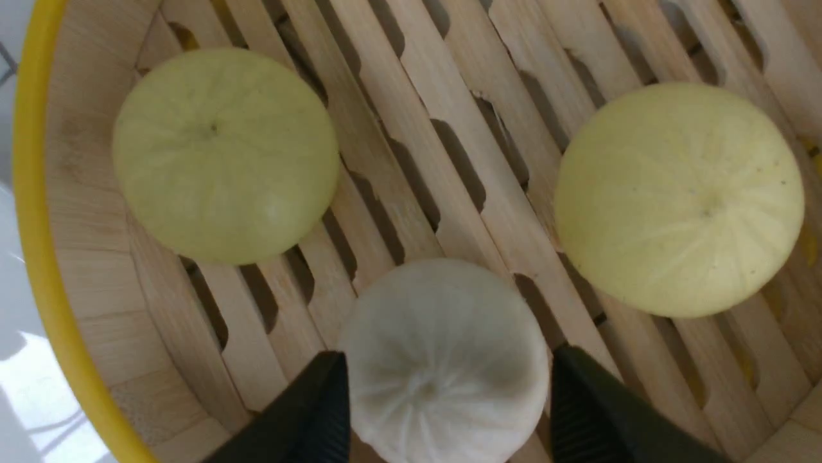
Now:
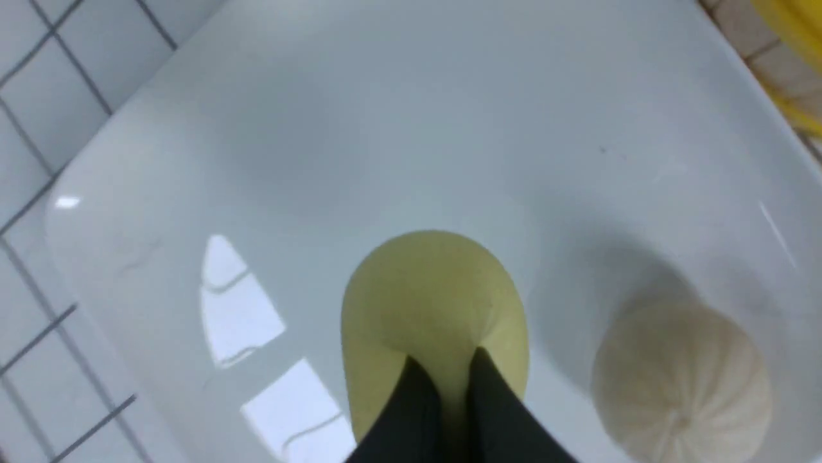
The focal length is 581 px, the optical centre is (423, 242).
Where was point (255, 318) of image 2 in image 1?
out of view
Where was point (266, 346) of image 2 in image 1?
out of view
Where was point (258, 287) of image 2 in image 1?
out of view
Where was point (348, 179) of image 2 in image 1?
out of view
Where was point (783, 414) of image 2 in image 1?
out of view
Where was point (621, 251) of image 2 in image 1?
out of view
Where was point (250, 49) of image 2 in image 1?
out of view
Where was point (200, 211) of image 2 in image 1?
out of view
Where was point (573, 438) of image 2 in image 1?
out of view
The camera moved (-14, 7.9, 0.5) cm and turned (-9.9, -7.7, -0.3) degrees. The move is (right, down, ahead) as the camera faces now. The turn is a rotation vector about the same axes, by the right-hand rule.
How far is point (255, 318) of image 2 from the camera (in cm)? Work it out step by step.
In image 1: out of view, so can't triangulate
Estimated depth: about 25.2 cm
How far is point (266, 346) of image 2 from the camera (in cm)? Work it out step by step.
In image 1: out of view, so can't triangulate
Estimated depth: about 25.1 cm
